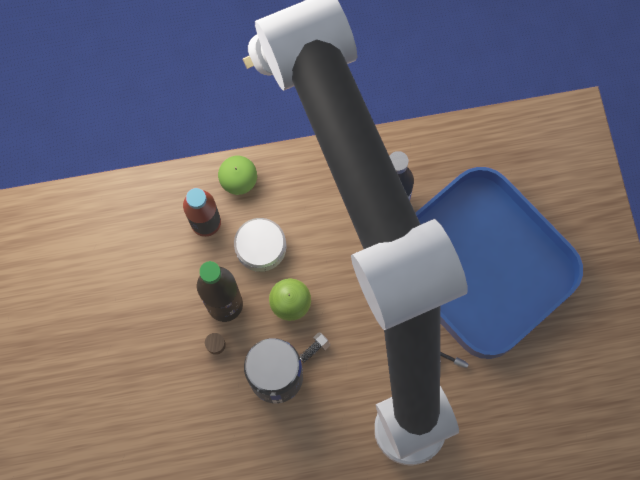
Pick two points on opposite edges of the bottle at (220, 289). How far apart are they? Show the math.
Real size: about 5.7 cm
Edge pixels: (201, 299), (235, 282)
Apparent size = sqrt((235 - 201)^2 + (299 - 282)^2) = 38 px
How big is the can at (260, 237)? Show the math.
Real size: about 8.8 cm
Edge pixels: (260, 218), (260, 271)
Apparent size = 271 - 218 = 53 px
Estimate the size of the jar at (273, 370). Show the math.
Real size: about 8.5 cm
Edge pixels: (249, 383), (299, 358)
Apparent size = sqrt((299 - 249)^2 + (383 - 358)^2) = 56 px
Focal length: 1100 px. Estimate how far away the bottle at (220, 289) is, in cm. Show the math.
Depth = focal length * real size / apparent size = 1100 * 5.7 / 38 = 165.0 cm
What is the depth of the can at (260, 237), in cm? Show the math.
Depth = focal length * real size / apparent size = 1100 * 8.8 / 53 = 182.6 cm
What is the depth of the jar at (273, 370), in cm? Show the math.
Depth = focal length * real size / apparent size = 1100 * 8.5 / 56 = 167.0 cm
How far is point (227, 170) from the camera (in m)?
1.80
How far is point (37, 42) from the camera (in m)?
2.82
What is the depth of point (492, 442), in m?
1.74
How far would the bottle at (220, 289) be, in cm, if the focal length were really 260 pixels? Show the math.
Depth = focal length * real size / apparent size = 260 * 5.7 / 38 = 39.0 cm
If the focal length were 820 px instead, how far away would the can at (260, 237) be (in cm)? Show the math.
Depth = focal length * real size / apparent size = 820 * 8.8 / 53 = 136.2 cm
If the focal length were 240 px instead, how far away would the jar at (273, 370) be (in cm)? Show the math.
Depth = focal length * real size / apparent size = 240 * 8.5 / 56 = 36.4 cm
